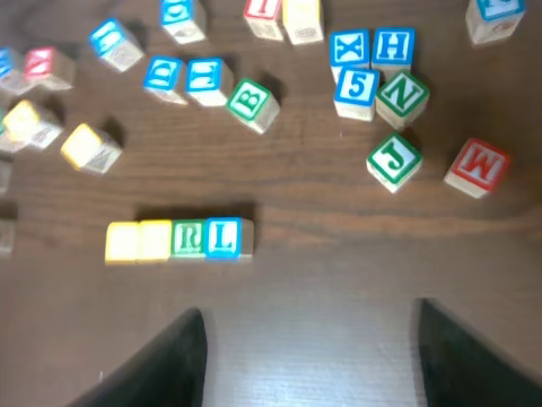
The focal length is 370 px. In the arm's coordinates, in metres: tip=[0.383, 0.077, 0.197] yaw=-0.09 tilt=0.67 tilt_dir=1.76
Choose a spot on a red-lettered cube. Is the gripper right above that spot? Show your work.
Red-lettered cube: at (475, 174)
Spot straight below the gripper: (357, 300)
Error right in the picture ~ 0.087 m
Error up in the picture ~ 0.087 m
Picture right, in the arm's axes = (cos(yaw), sin(yaw)) = (cos(-0.09), sin(-0.09)) = (0.996, -0.090)
Picture up, in the arm's axes = (-sin(yaw), cos(yaw)) = (0.090, 0.996)
Move = error right * picture right + error up * picture up = 0.087 * (0.996, -0.090) + 0.087 * (0.090, 0.996) = (0.094, 0.079) m
New position = tip + move = (0.383, 0.077) + (0.094, 0.079) = (0.477, 0.156) m
Distance to move = sqrt(0.094**2 + 0.079**2) = 0.123 m
Lined up (within 0.02 m)? 0.123 >= 0.02, so no
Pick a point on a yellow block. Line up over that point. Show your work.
Yellow block: at (123, 232)
Spot straight below the gripper: (357, 300)
Error right in the picture ~ -0.191 m
Error up in the picture ~ 0.054 m
Picture right, in the arm's axes = (cos(yaw), sin(yaw)) = (cos(-0.09), sin(-0.09)) = (0.996, -0.090)
Picture up, in the arm's axes = (-sin(yaw), cos(yaw)) = (0.090, 0.996)
Move = error right * picture right + error up * picture up = -0.191 * (0.996, -0.090) + 0.054 * (0.090, 0.996) = (-0.185, 0.071) m
New position = tip + move = (0.383, 0.077) + (-0.185, 0.071) = (0.198, 0.148) m
Distance to move = sqrt((-0.185)**2 + 0.071**2) = 0.198 m
Lined up to begin with (within 0.02 m)? 0.198 >= 0.02, so no
